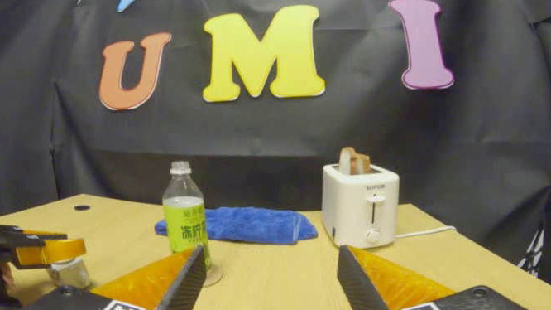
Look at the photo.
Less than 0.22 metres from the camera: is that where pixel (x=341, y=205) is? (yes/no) no
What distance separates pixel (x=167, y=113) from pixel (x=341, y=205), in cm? 61.6 centimetres
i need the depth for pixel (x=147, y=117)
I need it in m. 0.808 metres
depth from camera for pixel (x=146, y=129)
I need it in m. 0.809 metres
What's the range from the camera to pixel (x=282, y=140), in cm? 70.5 centimetres
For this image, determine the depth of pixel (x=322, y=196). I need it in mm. 709 millimetres
